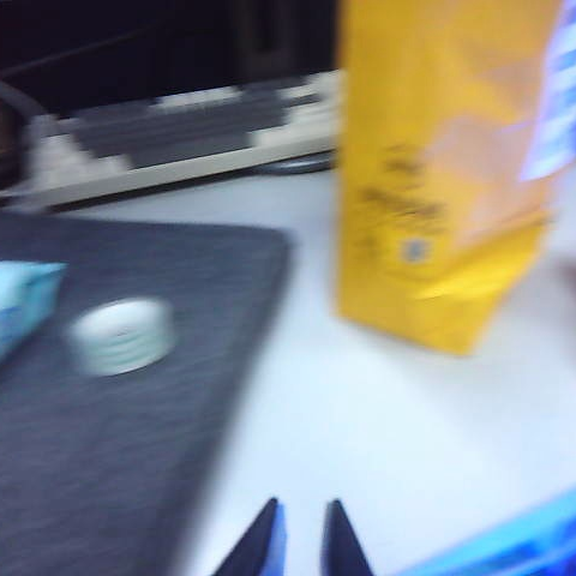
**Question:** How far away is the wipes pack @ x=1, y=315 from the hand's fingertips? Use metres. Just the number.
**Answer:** 0.265

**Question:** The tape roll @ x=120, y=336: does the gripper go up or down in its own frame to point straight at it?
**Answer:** down

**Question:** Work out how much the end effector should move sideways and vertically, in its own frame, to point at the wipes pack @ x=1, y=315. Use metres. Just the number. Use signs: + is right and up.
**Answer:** [-0.180, -0.072]

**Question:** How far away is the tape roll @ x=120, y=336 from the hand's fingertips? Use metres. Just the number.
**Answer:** 0.225

